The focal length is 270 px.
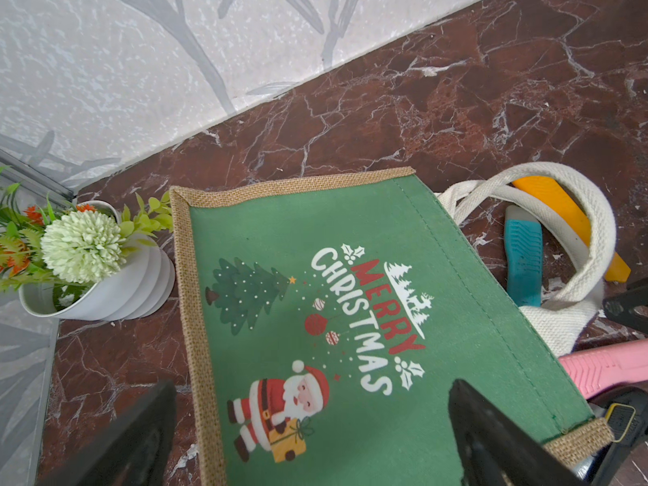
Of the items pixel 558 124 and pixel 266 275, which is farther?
pixel 558 124

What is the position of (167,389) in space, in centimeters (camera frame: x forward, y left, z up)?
(8.8, 5.2, -4.5)

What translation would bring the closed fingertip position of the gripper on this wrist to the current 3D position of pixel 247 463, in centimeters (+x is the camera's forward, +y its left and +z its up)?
(3.1, 3.3, -4.7)

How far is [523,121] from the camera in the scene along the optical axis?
1.215 ft

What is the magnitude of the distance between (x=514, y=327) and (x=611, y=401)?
0.458ft

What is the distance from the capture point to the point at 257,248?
20.0 centimetres

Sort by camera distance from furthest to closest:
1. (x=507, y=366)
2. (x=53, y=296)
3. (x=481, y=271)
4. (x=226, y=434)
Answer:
1. (x=53, y=296)
2. (x=481, y=271)
3. (x=507, y=366)
4. (x=226, y=434)

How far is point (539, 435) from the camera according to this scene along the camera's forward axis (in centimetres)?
14.8

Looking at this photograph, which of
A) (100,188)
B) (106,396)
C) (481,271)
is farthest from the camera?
(100,188)

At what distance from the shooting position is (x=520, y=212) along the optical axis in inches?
12.29

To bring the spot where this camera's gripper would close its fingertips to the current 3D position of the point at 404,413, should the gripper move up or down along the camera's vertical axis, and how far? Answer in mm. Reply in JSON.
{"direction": "down", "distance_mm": 36}

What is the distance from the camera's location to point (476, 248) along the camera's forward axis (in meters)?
0.32

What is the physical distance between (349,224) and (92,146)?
55.4 cm

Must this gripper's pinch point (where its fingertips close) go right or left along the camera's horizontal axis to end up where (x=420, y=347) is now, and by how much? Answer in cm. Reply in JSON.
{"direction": "right", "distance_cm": 6.5}

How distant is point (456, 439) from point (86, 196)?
0.66 m

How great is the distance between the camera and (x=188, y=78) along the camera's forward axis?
0.46 m

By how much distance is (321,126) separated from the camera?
0.44 m

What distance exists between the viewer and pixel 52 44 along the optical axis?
36.8 cm

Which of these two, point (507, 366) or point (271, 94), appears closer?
point (507, 366)

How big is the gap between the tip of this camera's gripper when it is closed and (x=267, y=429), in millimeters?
59

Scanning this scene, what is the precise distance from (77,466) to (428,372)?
0.532ft

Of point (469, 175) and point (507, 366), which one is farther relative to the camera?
point (469, 175)

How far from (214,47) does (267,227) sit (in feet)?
1.27

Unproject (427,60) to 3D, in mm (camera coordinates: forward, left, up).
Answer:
(449, -168, 279)

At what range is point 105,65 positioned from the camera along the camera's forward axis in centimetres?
40.8

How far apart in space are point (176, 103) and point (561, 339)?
61.8 cm

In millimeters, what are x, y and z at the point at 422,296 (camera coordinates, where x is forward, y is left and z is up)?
(200, -71, -36)
